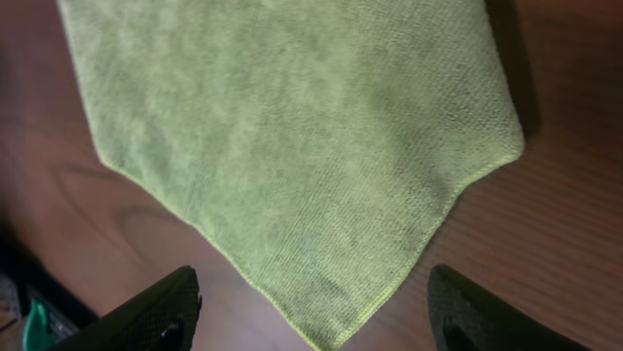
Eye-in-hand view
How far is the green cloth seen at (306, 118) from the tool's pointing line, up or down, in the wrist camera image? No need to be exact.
0.03 metres up
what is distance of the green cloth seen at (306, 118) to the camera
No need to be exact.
around 0.17 metres
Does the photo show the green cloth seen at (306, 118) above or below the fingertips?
above
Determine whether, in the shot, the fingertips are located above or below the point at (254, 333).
above
